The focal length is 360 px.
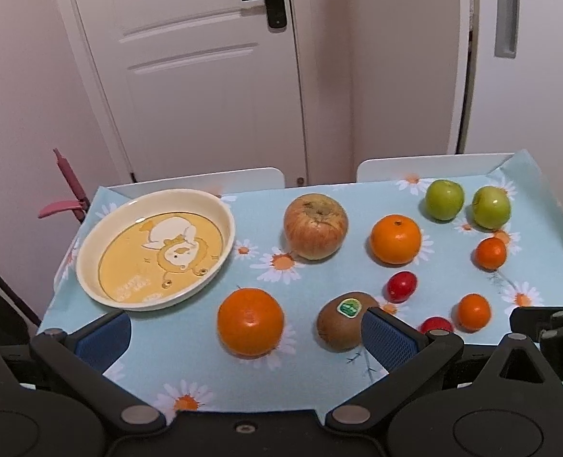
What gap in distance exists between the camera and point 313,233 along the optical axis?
1.197 ft

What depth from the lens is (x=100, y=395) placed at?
0.202 feet

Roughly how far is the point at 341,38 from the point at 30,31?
1061mm

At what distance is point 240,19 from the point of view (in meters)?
1.078

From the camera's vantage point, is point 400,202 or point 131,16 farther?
point 131,16

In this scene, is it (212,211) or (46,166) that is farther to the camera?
(46,166)

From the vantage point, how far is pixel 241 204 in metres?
0.491

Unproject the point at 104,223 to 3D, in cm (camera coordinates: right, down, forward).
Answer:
(-23.5, -0.7, 43.7)

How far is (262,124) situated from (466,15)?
40.26 inches

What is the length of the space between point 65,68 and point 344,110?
1068mm

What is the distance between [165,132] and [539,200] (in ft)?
4.283

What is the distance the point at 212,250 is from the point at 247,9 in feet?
3.287

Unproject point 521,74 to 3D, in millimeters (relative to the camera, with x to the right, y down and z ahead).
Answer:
(407, -252, 455)

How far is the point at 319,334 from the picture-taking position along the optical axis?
30.9 centimetres

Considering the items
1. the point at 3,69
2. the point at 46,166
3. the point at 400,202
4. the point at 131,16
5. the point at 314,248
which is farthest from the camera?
the point at 131,16

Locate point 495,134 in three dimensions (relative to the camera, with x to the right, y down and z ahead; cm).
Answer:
(37.9, -16.2, 53.2)

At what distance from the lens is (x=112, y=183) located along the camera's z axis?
1.397m

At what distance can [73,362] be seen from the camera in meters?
0.072

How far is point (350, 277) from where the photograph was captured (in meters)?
0.381

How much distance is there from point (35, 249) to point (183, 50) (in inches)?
33.23

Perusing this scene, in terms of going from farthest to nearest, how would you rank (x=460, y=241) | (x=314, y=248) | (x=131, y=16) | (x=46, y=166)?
(x=131, y=16)
(x=46, y=166)
(x=460, y=241)
(x=314, y=248)

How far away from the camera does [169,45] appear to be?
3.682 feet

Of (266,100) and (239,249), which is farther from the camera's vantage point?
(266,100)
